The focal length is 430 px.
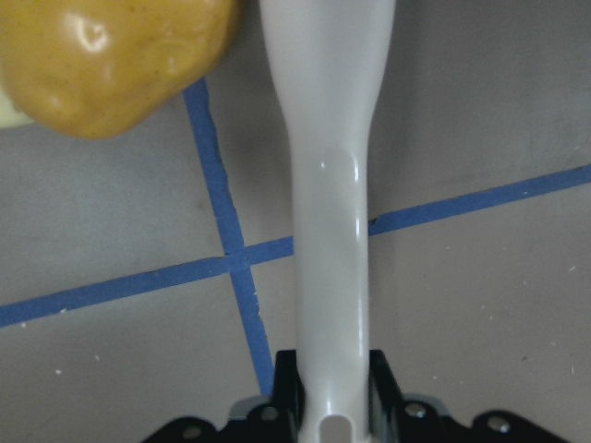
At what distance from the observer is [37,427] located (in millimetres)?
208

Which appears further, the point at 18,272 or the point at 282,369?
the point at 18,272

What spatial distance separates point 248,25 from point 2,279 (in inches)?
5.77

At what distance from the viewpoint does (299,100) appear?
0.419ft

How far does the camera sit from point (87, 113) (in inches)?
5.38

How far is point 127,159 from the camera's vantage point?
174 millimetres

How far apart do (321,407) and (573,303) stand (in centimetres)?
19.3

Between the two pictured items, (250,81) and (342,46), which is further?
(250,81)

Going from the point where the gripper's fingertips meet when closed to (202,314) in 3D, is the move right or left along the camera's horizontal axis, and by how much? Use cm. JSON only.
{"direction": "left", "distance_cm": 5.7}

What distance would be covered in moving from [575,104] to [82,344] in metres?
0.260

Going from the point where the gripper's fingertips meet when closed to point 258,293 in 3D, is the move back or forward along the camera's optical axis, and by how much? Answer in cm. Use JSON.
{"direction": "forward", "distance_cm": 4.6}

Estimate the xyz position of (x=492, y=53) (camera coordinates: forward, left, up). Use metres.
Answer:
(0.189, -0.087, 0.075)

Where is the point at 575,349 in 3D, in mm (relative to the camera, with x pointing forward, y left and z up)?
(263, -172, -78)

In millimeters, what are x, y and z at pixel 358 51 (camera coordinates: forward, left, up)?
(123, -18, 50)

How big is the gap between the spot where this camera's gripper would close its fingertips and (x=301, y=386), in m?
0.026

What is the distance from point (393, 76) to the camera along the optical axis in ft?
0.603

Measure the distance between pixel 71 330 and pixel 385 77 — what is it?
179mm

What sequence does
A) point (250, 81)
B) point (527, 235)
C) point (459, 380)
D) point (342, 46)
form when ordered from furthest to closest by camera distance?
point (459, 380)
point (527, 235)
point (250, 81)
point (342, 46)

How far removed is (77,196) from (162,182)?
3.4 centimetres

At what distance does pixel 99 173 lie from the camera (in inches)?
6.82

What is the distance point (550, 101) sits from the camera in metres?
0.203

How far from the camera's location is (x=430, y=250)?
0.218 m

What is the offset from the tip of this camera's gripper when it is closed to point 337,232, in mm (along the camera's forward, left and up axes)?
(-28, 0, 55)

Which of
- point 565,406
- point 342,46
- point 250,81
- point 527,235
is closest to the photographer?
point 342,46

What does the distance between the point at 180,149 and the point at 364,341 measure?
0.344ft

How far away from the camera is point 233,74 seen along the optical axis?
0.560 feet

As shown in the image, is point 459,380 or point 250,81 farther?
point 459,380
